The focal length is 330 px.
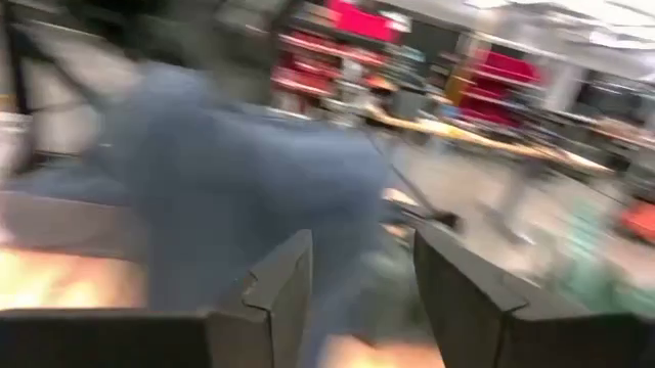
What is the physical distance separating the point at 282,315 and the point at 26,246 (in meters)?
0.506

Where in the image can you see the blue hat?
(235, 175)

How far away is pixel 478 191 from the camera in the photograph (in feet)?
11.421

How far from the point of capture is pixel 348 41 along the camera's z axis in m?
2.071

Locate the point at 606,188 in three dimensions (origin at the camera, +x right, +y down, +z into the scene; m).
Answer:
(3.034, 0.007, 3.546)

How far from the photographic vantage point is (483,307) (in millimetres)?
64

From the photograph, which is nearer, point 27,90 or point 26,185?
point 26,185

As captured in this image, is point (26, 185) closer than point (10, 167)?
Yes

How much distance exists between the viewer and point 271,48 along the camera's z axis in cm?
21.2

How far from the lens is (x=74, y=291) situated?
0.369m

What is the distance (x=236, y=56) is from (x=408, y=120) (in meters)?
2.186

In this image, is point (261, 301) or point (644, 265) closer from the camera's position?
point (261, 301)

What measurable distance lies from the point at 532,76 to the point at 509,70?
0.288 m

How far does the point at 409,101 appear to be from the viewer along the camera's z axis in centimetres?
221.7

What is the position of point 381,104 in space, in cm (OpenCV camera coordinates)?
(37.5, -59.7, 235.7)

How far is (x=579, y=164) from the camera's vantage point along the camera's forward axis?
2.439 metres

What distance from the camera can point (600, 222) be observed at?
3400 mm

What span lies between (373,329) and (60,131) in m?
0.592
